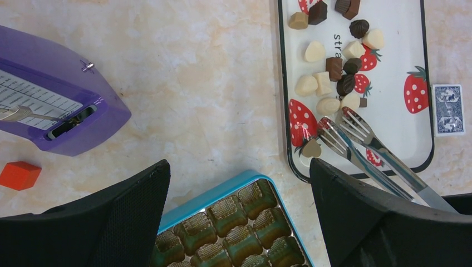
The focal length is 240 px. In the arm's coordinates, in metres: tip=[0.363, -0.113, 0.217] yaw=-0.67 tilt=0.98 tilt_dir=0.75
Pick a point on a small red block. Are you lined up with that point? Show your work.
Small red block: pixel (19, 174)
Going straight down, the gripper lands at: (210, 159)
Error right in the image ≈ -0.219 m
Error up in the image ≈ -0.015 m
Image right, in the arm's axes = (cos(yaw), sin(yaw)) = (cos(-0.67), sin(-0.67)) = (0.784, -0.621)
Image up, in the arm's axes = (-sin(yaw), cos(yaw)) = (0.621, 0.784)
Move = error right × image right + error up × image up = -0.219 × (0.784, -0.621) + (-0.015) × (0.621, 0.784) = (-0.181, 0.124) m
New position = tip + move = (0.363, -0.113) + (-0.181, 0.124) = (0.182, 0.011) m
Distance to move = √((-0.181)² + 0.124²) = 0.219 m
Lined up (within 0.02 m)? 0.219 ≥ 0.02, so no
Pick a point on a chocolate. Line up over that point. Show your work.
Chocolate: pixel (334, 78)
Going straight down, the gripper lands at: (210, 159)
Error right in the image ≈ 0.185 m
Error up in the image ≈ 0.124 m
Image right, in the arm's axes = (cos(yaw), sin(yaw)) = (cos(-0.67), sin(-0.67)) = (0.784, -0.621)
Image up, in the arm's axes = (-sin(yaw), cos(yaw)) = (0.621, 0.784)
Move = error right × image right + error up × image up = 0.185 × (0.784, -0.621) + 0.124 × (0.621, 0.784) = (0.222, -0.018) m
New position = tip + move = (0.363, -0.113) + (0.222, -0.018) = (0.585, -0.131) m
Distance to move = √(0.222² + (-0.018)²) = 0.223 m
Lined up already (within 0.02 m)? 0.223 ≥ 0.02, so no
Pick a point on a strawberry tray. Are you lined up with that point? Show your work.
Strawberry tray: pixel (401, 50)
Going straight down, the gripper lands at: (210, 159)
Error right in the image ≈ 0.325 m
Error up in the image ≈ 0.187 m
Image right, in the arm's axes = (cos(yaw), sin(yaw)) = (cos(-0.67), sin(-0.67)) = (0.784, -0.621)
Image up, in the arm's axes = (-sin(yaw), cos(yaw)) = (0.621, 0.784)
Move = error right × image right + error up × image up = 0.325 × (0.784, -0.621) + 0.187 × (0.621, 0.784) = (0.371, -0.055) m
New position = tip + move = (0.363, -0.113) + (0.371, -0.055) = (0.734, -0.168) m
Distance to move = √(0.371² + (-0.055)²) = 0.375 m
Lined up (within 0.02 m)? 0.375 ≥ 0.02, so no
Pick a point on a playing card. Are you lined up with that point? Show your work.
Playing card: pixel (447, 109)
Going straight down, the gripper lands at: (210, 159)
Error right in the image ≈ 0.403 m
Error up in the image ≈ 0.084 m
Image right, in the arm's axes = (cos(yaw), sin(yaw)) = (cos(-0.67), sin(-0.67)) = (0.784, -0.621)
Image up, in the arm's axes = (-sin(yaw), cos(yaw)) = (0.621, 0.784)
Move = error right × image right + error up × image up = 0.403 × (0.784, -0.621) + 0.084 × (0.621, 0.784) = (0.368, -0.184) m
New position = tip + move = (0.363, -0.113) + (0.368, -0.184) = (0.731, -0.297) m
Distance to move = √(0.368² + (-0.184)²) = 0.411 m
Lined up (within 0.02 m)? 0.411 ≥ 0.02, so no
